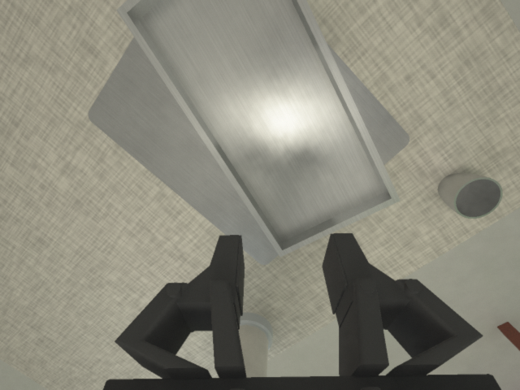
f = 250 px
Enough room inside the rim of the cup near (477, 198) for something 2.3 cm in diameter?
Yes
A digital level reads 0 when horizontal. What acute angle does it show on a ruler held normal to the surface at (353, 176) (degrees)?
90
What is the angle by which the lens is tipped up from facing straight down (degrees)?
20
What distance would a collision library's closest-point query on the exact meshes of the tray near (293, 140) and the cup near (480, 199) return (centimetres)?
5.7
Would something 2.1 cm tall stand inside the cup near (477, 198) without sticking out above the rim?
Yes
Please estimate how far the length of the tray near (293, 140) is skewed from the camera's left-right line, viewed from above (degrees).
58
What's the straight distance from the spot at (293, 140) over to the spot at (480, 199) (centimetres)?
25.6
